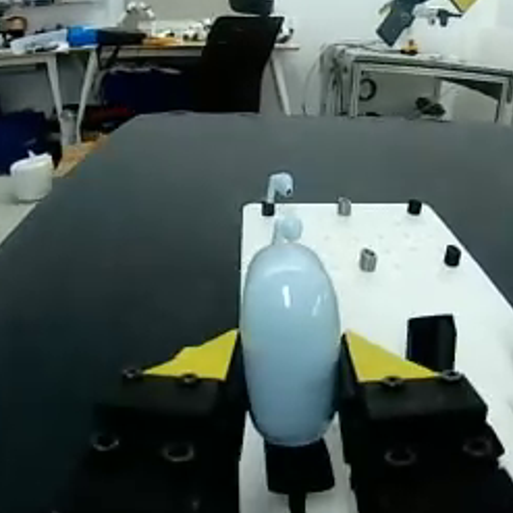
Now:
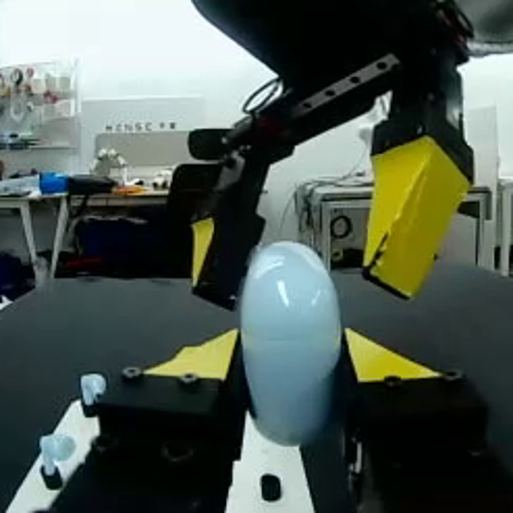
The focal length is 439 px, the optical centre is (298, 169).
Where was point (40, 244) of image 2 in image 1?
[66, 97]
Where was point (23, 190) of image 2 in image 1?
[50, 44]
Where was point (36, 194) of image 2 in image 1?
[63, 47]
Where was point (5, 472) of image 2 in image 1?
[209, 274]
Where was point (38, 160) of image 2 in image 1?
[63, 15]
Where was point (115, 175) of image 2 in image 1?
[144, 28]
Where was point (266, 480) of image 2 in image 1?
[454, 251]
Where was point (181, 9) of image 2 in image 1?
out of view
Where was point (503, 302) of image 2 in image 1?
out of view
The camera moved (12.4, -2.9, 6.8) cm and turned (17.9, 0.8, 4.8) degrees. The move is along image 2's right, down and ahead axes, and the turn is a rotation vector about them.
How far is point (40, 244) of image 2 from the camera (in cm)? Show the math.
In image 1: (66, 97)
Lens distortion: too large to triangulate
Depth by eye ≈ 269.4 cm
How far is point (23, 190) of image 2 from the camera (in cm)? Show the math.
In image 1: (50, 44)
Lens distortion: too large to triangulate
Depth by eye ≈ 242.9 cm
